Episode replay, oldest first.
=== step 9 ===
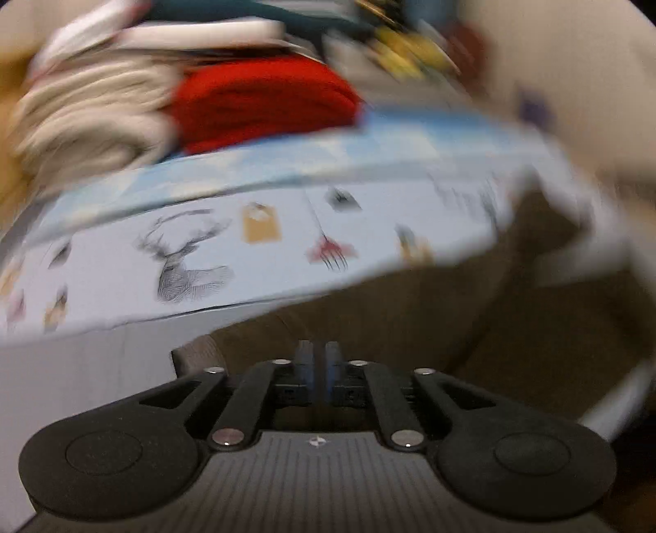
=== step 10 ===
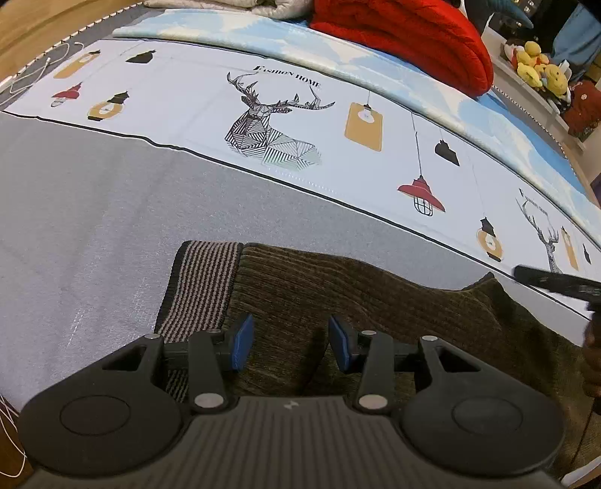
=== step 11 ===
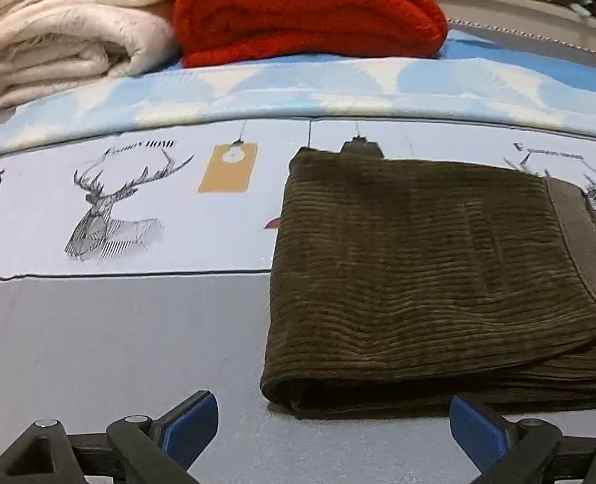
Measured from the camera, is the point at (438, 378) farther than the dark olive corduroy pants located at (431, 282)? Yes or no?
No
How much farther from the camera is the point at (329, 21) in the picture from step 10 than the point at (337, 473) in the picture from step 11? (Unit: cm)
33.9
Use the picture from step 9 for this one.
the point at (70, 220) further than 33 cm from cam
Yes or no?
Yes
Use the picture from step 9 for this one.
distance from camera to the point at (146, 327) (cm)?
35.8
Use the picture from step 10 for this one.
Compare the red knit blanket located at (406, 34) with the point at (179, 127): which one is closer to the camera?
point at (179, 127)
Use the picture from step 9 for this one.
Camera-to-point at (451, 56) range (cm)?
130.6
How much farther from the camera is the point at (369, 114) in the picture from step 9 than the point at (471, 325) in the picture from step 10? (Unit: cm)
85.9
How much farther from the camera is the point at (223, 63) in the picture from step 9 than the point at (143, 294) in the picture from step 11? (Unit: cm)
36.6
